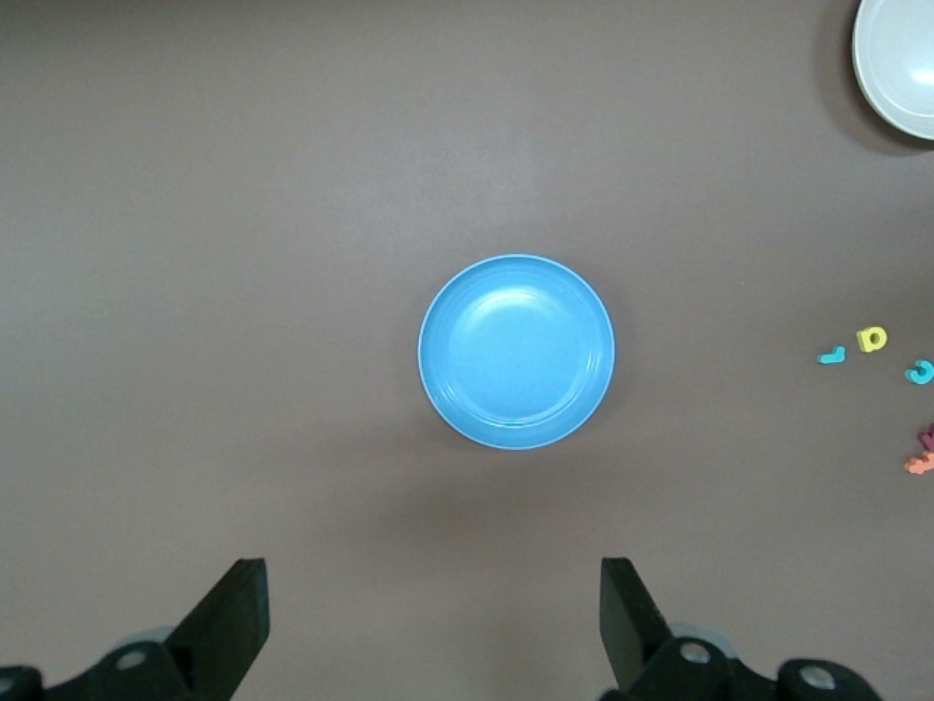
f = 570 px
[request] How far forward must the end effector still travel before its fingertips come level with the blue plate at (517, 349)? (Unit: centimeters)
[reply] 42.5 cm in the pointing direction.
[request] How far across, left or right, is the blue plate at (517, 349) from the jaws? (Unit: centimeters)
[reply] Maybe 5.7 cm right.
